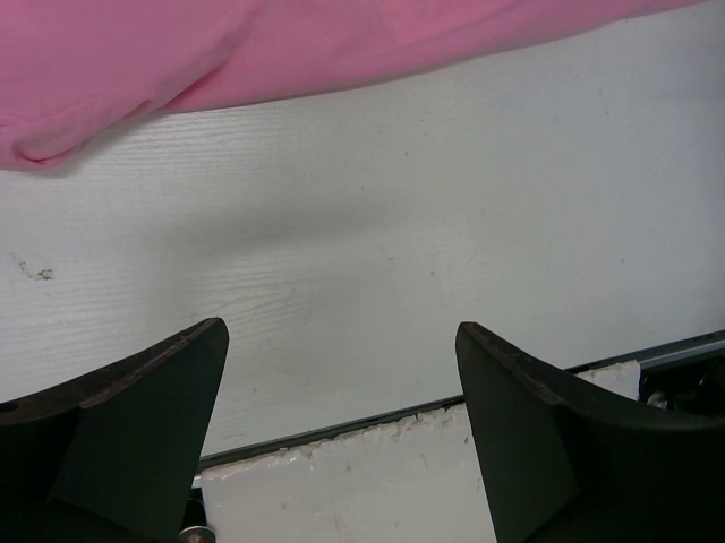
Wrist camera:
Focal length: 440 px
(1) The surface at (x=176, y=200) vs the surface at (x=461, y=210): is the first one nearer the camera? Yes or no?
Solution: Yes.
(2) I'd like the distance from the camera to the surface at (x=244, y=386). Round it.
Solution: Roughly 12 in.
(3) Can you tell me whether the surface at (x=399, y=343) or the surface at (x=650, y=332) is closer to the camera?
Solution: The surface at (x=399, y=343), I think.
